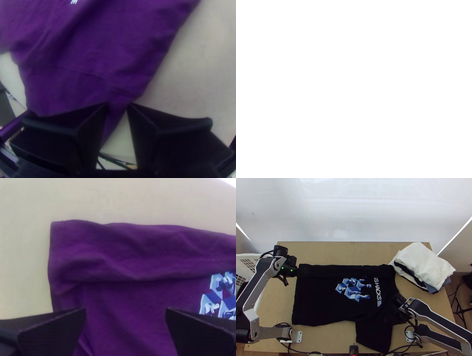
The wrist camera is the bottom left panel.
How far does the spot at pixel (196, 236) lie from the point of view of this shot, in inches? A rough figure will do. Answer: ~10 in
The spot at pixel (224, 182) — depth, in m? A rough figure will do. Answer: ~0.37 m
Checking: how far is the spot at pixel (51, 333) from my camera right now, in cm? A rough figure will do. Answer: ~6 cm
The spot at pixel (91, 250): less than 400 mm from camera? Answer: yes
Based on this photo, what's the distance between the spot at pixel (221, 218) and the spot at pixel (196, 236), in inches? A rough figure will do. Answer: ~6 in
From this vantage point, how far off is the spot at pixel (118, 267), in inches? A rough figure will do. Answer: ~9 in
